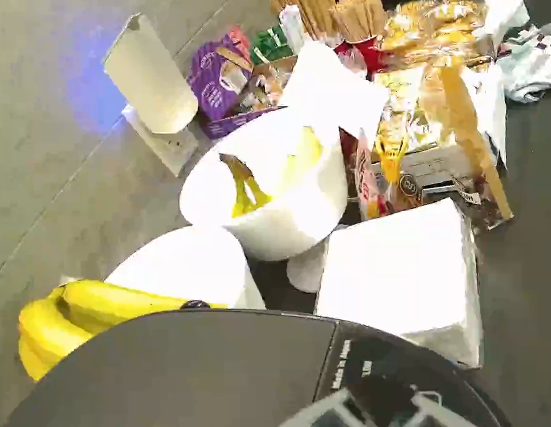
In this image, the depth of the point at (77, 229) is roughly 61 centimetres.
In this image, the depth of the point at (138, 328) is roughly 27 centimetres.
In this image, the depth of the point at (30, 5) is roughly 58 centimetres.
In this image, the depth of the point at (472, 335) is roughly 47 centimetres.
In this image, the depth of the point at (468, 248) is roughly 55 centimetres.
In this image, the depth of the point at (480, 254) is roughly 59 centimetres.
